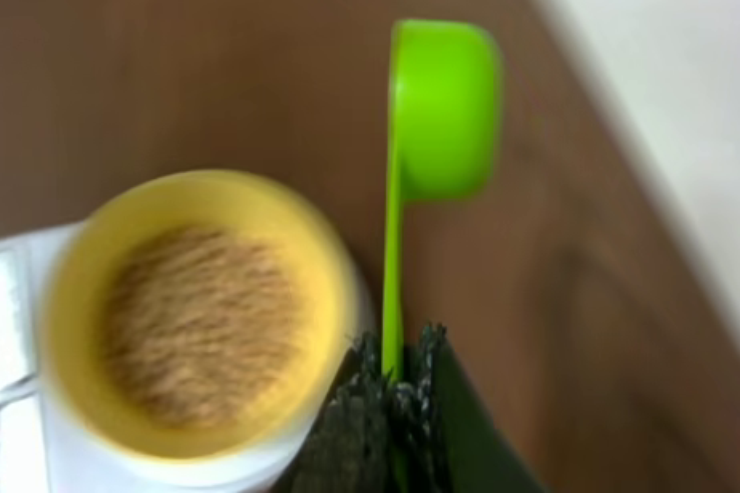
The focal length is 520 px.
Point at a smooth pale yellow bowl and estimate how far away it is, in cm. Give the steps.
Position in the image: (228, 199)
Edge pixels: (136, 187), (256, 440)
Apparent span = sqrt((256 - 136)^2 + (440 - 187)^2) = 280 px
Physical span ≈ 11.8 cm
Depth = focal length * physical span / apparent span = 520 * 11.8 / 280 = 21.9 cm
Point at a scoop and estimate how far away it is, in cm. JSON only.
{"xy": [446, 74], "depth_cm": 11.2}
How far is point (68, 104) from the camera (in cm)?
31.8
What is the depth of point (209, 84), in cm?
34.5
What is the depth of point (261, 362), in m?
0.240
